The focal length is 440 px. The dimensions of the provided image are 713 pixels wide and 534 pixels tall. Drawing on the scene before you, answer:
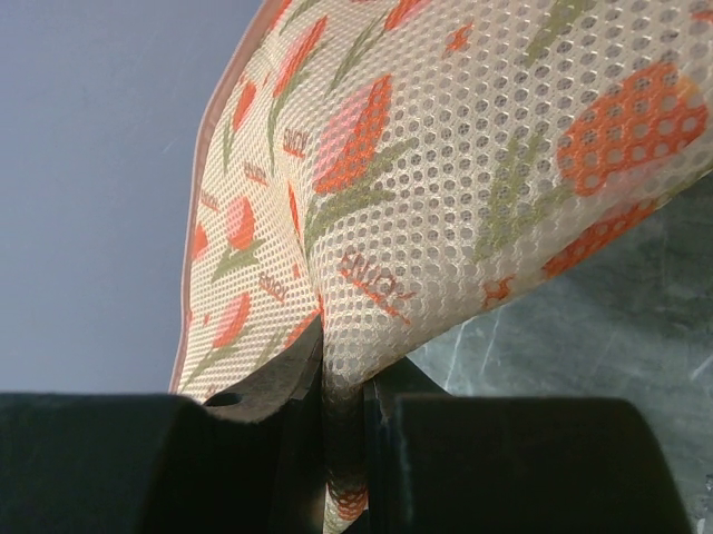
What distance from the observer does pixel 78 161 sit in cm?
52.0

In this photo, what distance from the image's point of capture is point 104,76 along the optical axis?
1.675 ft

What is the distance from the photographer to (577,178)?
71 millimetres

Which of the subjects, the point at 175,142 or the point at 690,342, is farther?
the point at 175,142

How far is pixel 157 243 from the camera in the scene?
0.58 metres

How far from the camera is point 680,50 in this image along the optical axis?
0.216 feet

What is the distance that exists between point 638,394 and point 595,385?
2.3 cm

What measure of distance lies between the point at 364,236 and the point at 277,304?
0.311 ft

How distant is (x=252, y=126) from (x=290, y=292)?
0.07 metres

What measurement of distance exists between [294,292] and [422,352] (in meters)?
0.23

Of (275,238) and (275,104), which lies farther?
(275,238)

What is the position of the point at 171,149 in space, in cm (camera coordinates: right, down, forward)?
(-24.9, -14.8, 55.7)

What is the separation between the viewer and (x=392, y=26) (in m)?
0.10

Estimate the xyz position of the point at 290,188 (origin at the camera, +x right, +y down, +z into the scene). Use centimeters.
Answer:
(-2.3, -2.3, 13.1)

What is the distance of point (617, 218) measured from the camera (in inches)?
2.85

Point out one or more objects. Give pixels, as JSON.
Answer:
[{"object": "mesh", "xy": [468, 146]}]

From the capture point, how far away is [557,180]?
0.07 m
